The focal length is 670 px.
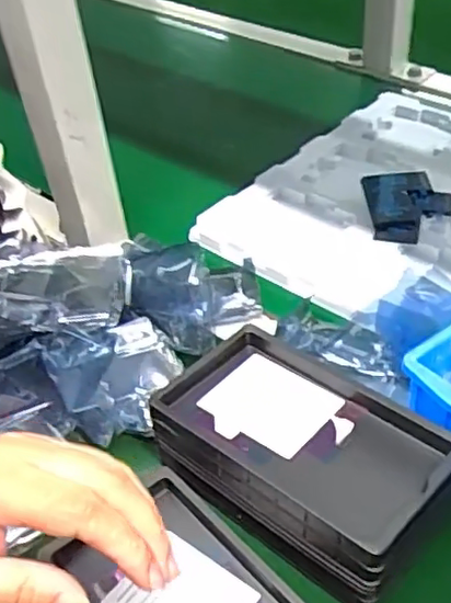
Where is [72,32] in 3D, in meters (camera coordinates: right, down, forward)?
(-0.107, -0.187, 0.502)

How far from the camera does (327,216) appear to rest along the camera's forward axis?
24.63 inches

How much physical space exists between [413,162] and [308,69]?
0.312 metres

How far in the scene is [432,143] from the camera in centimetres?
70.8

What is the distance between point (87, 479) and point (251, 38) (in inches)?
33.04

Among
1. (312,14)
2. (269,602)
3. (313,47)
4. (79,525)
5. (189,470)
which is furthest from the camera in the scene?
(312,14)

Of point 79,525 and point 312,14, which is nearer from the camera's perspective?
point 79,525

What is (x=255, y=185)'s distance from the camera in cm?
65.2

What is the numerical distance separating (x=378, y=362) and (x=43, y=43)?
1.046 feet

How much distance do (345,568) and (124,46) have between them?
35.12 inches

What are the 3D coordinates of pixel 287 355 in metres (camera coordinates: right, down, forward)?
(0.039, 0.034, 0.419)

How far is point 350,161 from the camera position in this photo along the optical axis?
0.700 meters

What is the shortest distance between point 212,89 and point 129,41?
0.260 m

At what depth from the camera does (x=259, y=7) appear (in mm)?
1067

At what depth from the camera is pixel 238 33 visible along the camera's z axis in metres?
1.003

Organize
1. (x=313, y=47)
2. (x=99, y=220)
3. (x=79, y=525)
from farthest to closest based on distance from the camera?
1. (x=313, y=47)
2. (x=99, y=220)
3. (x=79, y=525)

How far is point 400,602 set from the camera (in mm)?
342

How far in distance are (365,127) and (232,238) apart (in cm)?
22.7

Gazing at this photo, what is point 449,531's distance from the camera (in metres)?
0.372

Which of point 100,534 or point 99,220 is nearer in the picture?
point 100,534

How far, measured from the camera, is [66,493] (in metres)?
0.247

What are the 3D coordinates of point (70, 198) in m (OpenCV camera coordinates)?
(-0.127, -0.082, 0.570)

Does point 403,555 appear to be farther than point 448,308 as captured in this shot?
No
